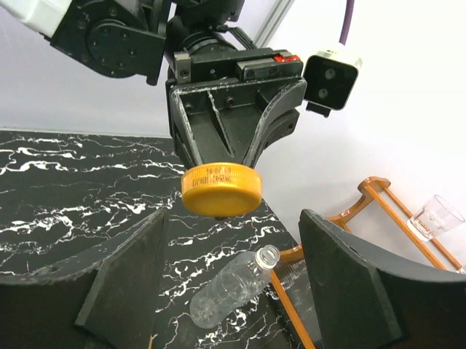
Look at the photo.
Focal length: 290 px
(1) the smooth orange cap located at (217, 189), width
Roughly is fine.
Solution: ~4 centimeters
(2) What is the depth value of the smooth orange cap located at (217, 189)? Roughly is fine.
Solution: ~13 centimeters
